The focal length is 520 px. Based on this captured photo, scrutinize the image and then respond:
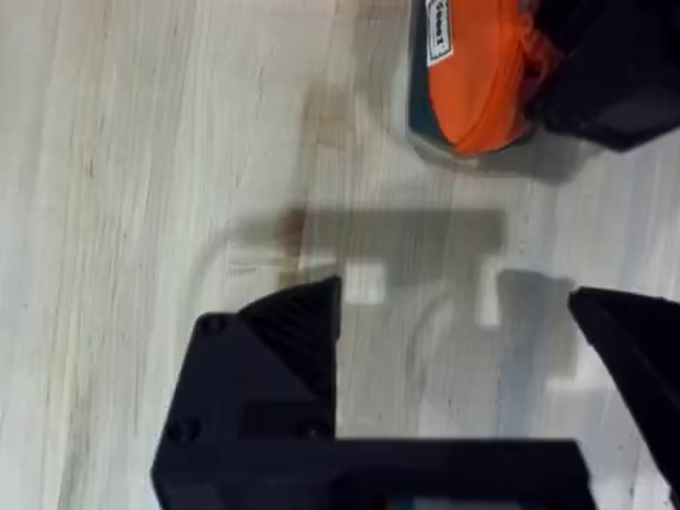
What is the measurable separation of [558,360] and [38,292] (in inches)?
13.52

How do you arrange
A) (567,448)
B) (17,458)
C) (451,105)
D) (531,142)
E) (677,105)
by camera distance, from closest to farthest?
(567,448) < (677,105) < (451,105) < (531,142) < (17,458)

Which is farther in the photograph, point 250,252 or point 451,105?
point 250,252

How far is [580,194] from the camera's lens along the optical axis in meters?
0.32

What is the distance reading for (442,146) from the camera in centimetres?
32.9

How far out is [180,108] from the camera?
341mm

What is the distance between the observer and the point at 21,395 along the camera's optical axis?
1.140 ft

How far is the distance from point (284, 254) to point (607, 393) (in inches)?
8.73

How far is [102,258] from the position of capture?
0.34 metres

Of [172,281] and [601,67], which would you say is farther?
[172,281]

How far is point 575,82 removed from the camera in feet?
0.63

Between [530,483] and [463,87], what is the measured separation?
0.22m

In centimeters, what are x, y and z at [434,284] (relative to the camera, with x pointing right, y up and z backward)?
(6.0, -1.9, -32.9)

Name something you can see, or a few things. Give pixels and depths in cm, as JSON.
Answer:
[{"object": "light wooden plank table", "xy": [61, 213], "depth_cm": 34.6}]

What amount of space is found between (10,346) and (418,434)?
278 millimetres

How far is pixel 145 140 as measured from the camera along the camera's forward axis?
0.34 m

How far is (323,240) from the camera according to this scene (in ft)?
1.09

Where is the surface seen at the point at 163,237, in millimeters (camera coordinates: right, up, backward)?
(-116, 12, -341)
